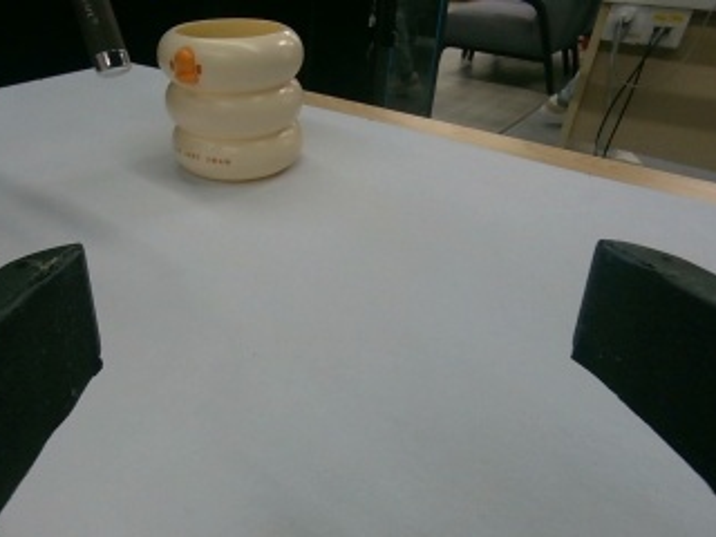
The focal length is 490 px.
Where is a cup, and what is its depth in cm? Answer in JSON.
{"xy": [227, 59], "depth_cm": 31.0}
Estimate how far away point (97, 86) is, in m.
0.582
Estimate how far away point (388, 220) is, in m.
0.323
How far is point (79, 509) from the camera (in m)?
0.163
